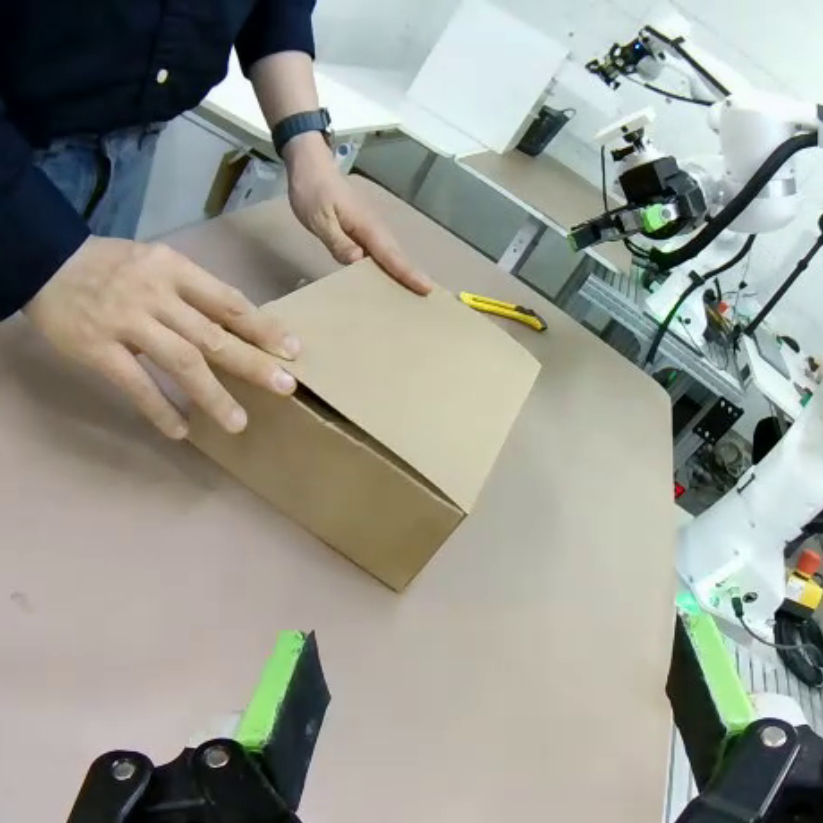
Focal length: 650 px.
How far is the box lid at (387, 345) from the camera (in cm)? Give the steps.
True size: about 17.9 cm
Edges: (310, 284), (504, 437)
Apparent size = sqrt((504 - 310)^2 + (437 - 284)^2) = 247 px
Depth = focal length * true size / apparent size = 650 * 17.9 / 247 = 47.1 cm
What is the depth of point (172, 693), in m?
0.29
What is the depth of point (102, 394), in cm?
39.5
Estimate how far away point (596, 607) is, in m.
0.51
